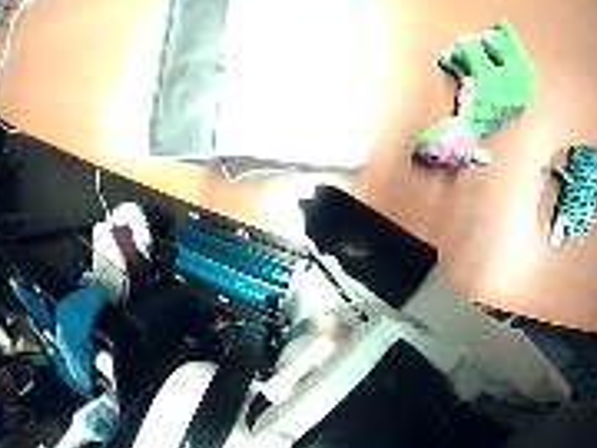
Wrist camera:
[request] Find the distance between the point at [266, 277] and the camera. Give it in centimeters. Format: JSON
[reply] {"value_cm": 45.4}
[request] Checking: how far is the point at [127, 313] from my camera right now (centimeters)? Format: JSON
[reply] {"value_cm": 45.2}
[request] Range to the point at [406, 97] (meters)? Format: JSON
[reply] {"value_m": 0.336}
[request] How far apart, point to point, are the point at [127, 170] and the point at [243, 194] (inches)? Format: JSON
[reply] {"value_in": 10.5}
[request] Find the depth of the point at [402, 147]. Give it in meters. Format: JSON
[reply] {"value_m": 0.349}
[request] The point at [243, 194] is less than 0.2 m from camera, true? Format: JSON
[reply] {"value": false}
